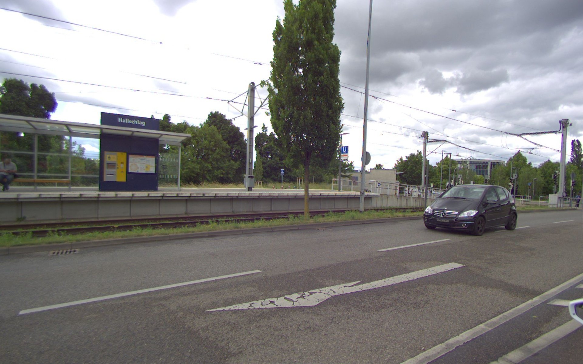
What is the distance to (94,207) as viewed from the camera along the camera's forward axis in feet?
41.1

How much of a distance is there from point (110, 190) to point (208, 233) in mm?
6607

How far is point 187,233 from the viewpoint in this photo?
7.85 meters

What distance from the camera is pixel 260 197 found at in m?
16.9

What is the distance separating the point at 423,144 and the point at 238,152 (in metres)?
24.8

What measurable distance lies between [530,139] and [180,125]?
39.0 metres

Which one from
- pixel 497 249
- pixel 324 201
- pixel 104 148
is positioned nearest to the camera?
pixel 497 249

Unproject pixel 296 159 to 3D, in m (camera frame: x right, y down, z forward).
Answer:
(0.12, -0.92, 11.59)

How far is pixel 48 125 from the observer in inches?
519

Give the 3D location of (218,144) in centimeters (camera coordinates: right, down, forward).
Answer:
(-939, -478, 3735)

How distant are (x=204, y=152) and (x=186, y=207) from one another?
24.4 meters

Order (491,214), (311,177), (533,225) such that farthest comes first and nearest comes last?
(311,177) > (533,225) > (491,214)

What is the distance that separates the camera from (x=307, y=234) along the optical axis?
8551 millimetres

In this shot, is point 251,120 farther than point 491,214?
Yes

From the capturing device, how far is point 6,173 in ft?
40.4

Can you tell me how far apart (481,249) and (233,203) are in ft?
38.7

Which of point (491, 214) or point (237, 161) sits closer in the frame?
point (491, 214)

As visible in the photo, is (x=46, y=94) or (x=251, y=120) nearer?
(x=251, y=120)

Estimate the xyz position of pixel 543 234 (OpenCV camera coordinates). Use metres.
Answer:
(7.97, 1.54, 9.55)

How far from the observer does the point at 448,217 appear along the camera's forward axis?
10115 millimetres

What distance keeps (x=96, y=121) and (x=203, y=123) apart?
24954mm

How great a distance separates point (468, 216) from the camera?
382 inches

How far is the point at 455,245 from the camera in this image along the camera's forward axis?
24.3 feet
